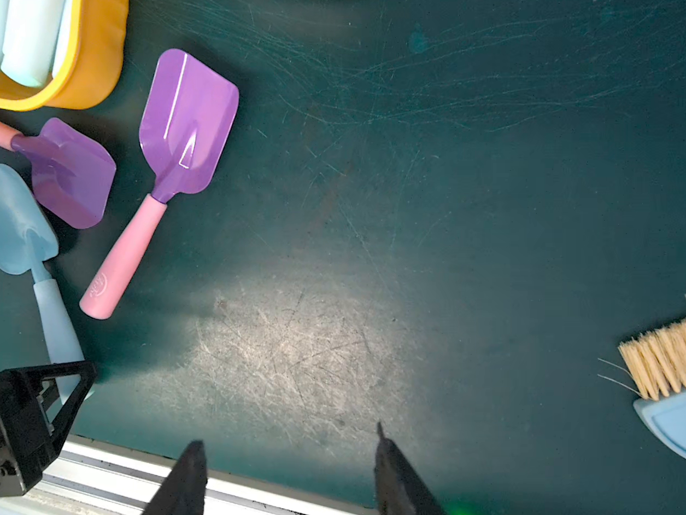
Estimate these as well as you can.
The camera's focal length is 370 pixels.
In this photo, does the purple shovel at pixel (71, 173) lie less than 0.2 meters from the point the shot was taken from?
nope
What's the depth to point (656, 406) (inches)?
10.9 inches
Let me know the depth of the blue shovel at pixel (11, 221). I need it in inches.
10.9 inches
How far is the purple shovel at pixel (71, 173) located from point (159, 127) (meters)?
0.087 meters
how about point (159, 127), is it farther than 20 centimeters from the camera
yep
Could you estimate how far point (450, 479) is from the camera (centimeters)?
30.0 centimeters
